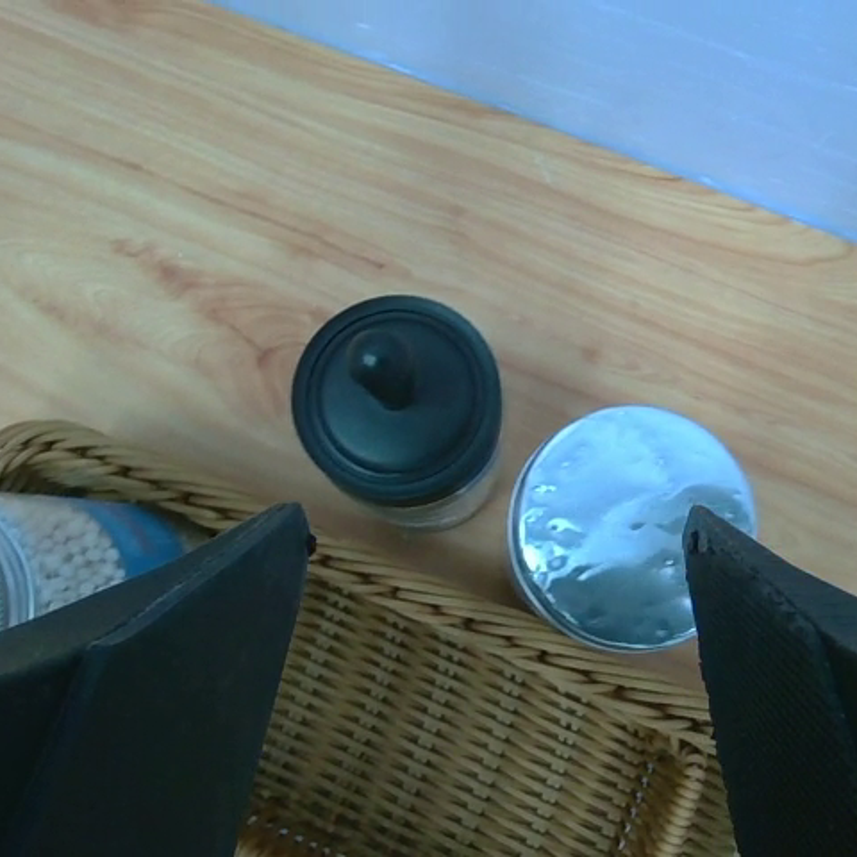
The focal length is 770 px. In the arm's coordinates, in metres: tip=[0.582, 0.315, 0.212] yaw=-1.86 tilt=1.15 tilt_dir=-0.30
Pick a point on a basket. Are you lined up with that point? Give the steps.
Basket: pixel (475, 740)
Where the gripper would land if lowered vertically: (489, 589)
Error right in the picture ≈ -0.004 m
Error up in the picture ≈ -0.059 m
Picture right, in the arm's axes = (cos(yaw), sin(yaw)) = (cos(-1.86), sin(-1.86)) = (-0.285, -0.958)
Picture up, in the arm's axes = (-sin(yaw), cos(yaw)) = (0.958, -0.285)
Move = error right × picture right + error up × picture up = -0.004 × (-0.285, -0.958) + (-0.059) × (0.958, -0.285) = (-0.055, 0.021) m
New position = tip + move = (0.582, 0.315) + (-0.055, 0.021) = (0.527, 0.336) m
Length of the move = √((-0.055)² + 0.021²) = 0.059 m
Lined up (within 0.02 m)? 0.059 ≥ 0.02, so no
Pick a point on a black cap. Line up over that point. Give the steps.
Black cap: pixel (395, 375)
Where the gripper would land if lowered vertically: (489, 589)
Error right in the picture ≈ -0.024 m
Error up in the picture ≈ 0.042 m
Picture right, in the arm's axes = (cos(yaw), sin(yaw)) = (cos(-1.86), sin(-1.86)) = (-0.285, -0.958)
Picture up, in the arm's axes = (-sin(yaw), cos(yaw)) = (0.958, -0.285)
Move = error right × picture right + error up × picture up = -0.024 × (-0.285, -0.958) + 0.042 × (0.958, -0.285) = (0.047, 0.011) m
New position = tip + move = (0.582, 0.315) + (0.047, 0.011) = (0.629, 0.326) m
Length of the move = √(0.047² + 0.011²) = 0.048 m
Lined up to begin with (within 0.02 m)? 0.048 ≥ 0.02, so no
